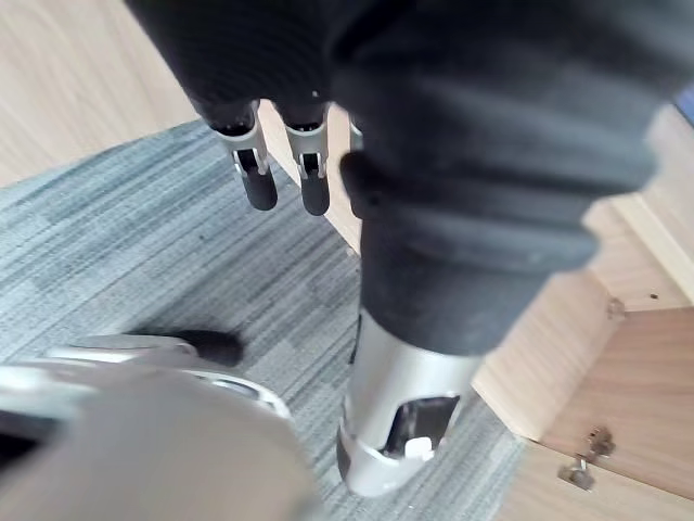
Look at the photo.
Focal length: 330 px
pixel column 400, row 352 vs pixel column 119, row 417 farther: pixel column 119, row 417
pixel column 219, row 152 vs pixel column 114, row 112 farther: pixel column 219, row 152
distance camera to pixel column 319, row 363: 60.2 cm
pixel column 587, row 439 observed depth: 54.5 cm
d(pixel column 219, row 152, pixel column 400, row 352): 66.9 cm
